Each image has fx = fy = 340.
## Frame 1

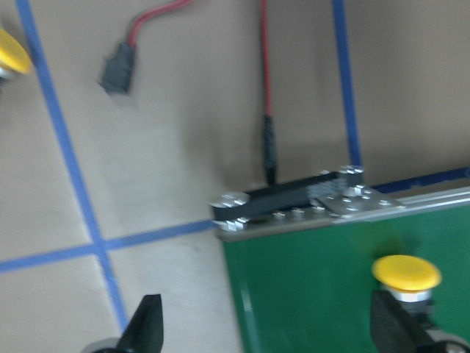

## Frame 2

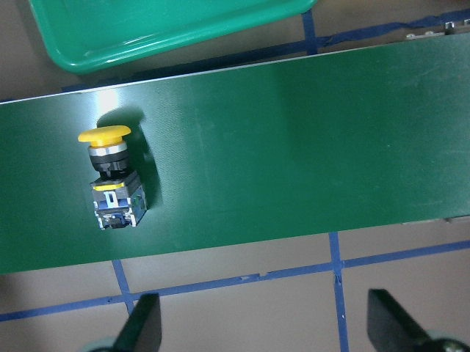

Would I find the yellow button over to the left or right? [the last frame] left
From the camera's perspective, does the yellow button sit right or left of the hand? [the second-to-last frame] right
